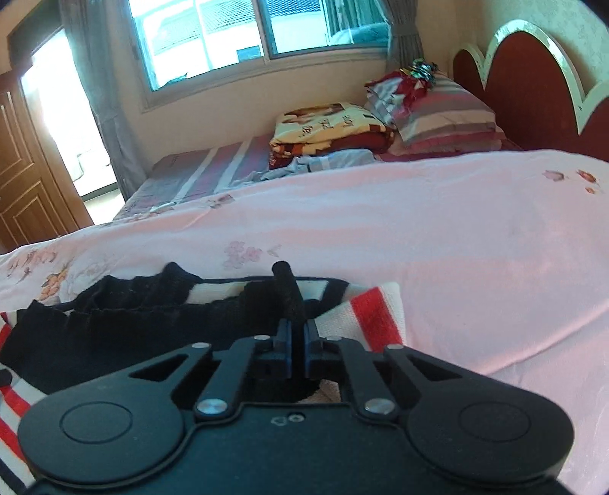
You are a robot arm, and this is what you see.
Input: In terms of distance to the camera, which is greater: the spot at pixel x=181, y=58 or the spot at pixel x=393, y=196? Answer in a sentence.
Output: Seen from the camera, of the spot at pixel x=181, y=58 and the spot at pixel x=393, y=196 the further one is the spot at pixel x=181, y=58.
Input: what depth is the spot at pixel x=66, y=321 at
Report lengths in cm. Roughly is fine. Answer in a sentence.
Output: Relative to the camera, the spot at pixel x=66, y=321 sits at a depth of 20 cm.
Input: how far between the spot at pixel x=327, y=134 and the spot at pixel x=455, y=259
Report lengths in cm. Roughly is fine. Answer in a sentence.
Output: distance from the spot at pixel x=327, y=134 to the spot at pixel x=455, y=259 is roughly 99 cm
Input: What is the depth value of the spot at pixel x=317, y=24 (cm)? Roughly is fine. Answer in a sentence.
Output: Looking through the camera, the spot at pixel x=317, y=24 is about 151 cm away.
